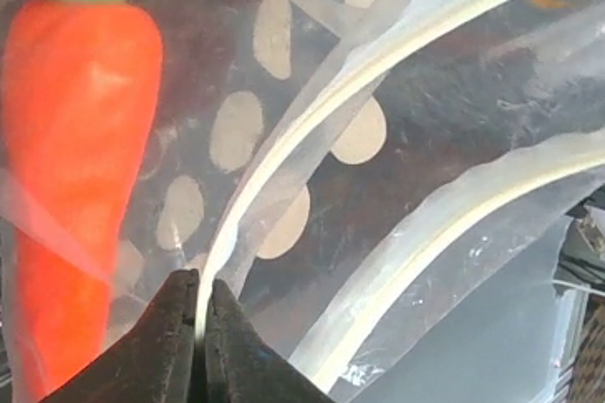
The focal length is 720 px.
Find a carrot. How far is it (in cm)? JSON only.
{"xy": [83, 52], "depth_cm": 14.8}
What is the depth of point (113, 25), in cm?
14.7
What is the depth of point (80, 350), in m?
0.16
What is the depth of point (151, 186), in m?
0.16
